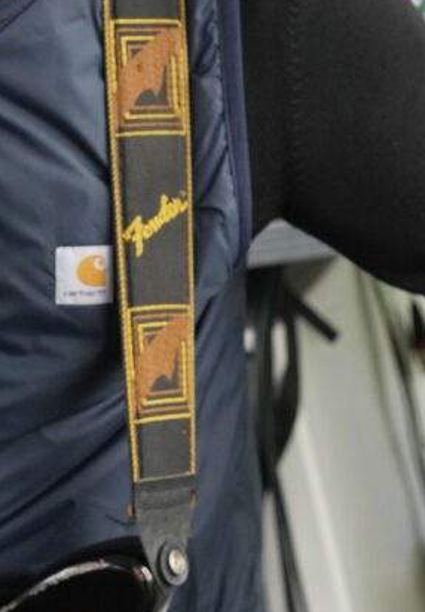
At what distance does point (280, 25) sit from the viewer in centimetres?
128

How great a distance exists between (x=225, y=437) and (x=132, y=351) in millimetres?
164

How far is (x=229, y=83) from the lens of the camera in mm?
1290

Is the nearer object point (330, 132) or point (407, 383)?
point (330, 132)

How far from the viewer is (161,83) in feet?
4.20

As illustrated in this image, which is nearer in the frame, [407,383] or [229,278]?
[229,278]

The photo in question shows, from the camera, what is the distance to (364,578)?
6.73ft

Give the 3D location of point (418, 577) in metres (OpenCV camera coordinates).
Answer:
(0.25, 0.33, 2.18)

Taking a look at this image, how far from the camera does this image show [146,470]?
4.25ft

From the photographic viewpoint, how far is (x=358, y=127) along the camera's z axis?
1.28m

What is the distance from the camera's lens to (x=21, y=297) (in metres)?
1.28

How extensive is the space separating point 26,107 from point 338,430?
914mm

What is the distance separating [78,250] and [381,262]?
22 centimetres

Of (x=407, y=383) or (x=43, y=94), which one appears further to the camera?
(x=407, y=383)

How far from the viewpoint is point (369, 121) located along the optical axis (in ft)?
4.19

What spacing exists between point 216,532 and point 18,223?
31cm

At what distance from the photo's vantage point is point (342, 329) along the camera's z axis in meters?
2.15

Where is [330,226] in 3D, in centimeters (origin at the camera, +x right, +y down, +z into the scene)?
(9, -6, 133)

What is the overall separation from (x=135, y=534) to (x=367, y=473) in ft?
2.80

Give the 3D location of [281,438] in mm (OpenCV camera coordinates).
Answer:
(76, 146, 1963)

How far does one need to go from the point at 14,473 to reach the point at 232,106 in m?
0.31
